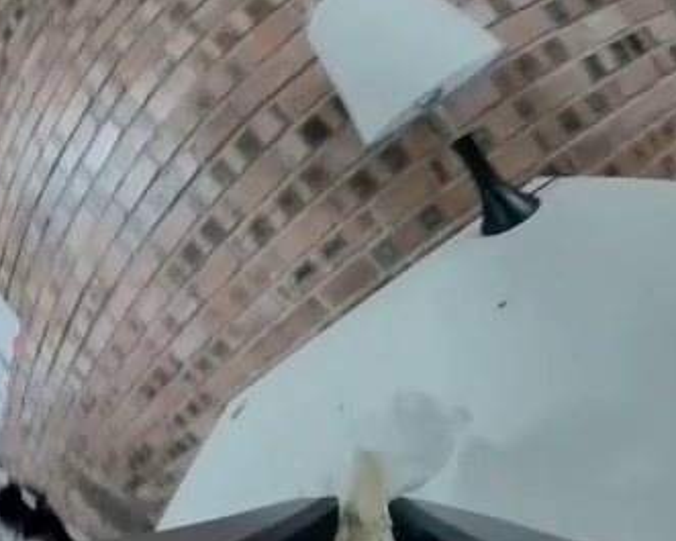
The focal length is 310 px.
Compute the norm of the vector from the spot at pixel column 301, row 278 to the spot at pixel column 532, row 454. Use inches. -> 20.0
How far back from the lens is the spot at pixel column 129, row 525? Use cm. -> 97.0
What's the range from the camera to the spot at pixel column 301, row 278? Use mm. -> 593
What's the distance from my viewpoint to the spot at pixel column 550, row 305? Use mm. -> 208
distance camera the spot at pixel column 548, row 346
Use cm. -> 17.6
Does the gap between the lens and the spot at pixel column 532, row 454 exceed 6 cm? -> yes
